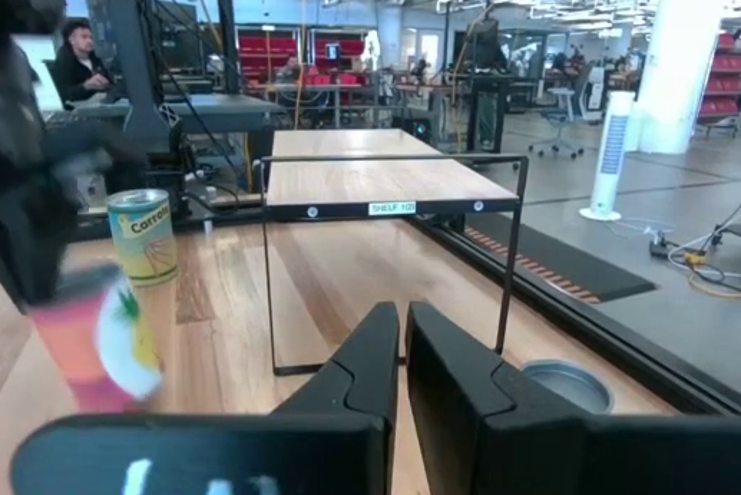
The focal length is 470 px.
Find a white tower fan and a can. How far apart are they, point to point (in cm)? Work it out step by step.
White tower fan: pixel (599, 211), depth: about 320.8 cm
Can: pixel (138, 207), depth: about 50.9 cm
Difference in the image plane: about 190.1 cm
Depth difference = 320.8 - 50.9 = 269.9 cm
Straight-line distance = sqrt(difference in the image plane^2 + depth difference^2) = sqrt(190.1^2 + 269.9^2) = 330.1 cm
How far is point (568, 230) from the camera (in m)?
2.962
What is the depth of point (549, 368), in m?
0.342
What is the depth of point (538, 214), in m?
3.280
